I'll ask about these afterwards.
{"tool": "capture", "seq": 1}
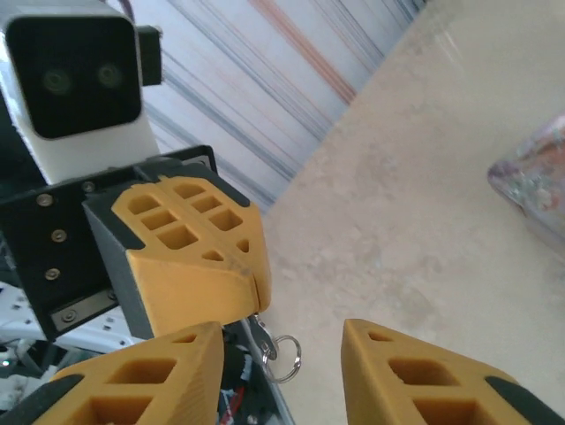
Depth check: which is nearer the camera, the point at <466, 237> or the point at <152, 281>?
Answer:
point at <152, 281>
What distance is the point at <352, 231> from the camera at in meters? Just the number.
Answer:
0.520
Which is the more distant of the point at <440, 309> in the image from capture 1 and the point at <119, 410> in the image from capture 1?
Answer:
point at <440, 309> in the image from capture 1
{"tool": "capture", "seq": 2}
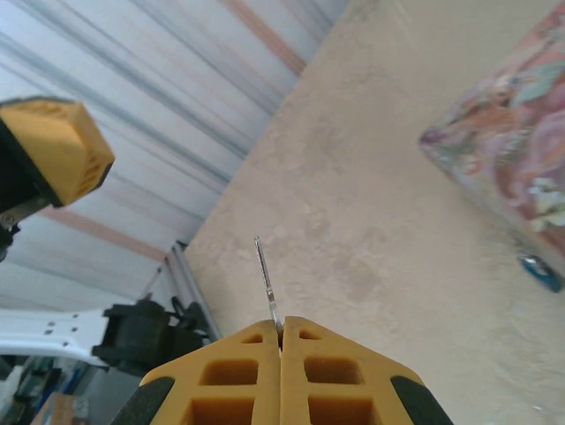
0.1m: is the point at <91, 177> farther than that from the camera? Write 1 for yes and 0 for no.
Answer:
1
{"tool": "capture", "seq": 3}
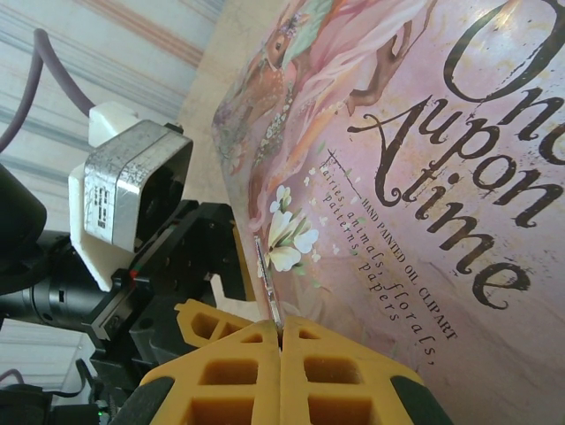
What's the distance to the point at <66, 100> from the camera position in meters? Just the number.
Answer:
0.581
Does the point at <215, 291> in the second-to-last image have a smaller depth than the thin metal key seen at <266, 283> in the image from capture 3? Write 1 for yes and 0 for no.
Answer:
0
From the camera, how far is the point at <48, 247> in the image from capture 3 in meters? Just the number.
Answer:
0.186
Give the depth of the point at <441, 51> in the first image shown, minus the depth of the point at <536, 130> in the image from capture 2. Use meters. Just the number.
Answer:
0.359
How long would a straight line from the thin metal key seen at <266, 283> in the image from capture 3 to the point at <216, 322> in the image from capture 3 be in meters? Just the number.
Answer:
0.032
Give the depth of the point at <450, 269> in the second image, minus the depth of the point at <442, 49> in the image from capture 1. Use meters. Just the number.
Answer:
-0.274
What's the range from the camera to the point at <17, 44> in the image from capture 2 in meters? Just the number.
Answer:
0.546
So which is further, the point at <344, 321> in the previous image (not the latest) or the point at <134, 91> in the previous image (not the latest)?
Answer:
point at <134, 91> in the previous image (not the latest)
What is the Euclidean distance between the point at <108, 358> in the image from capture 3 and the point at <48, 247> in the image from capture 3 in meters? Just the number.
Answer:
0.076
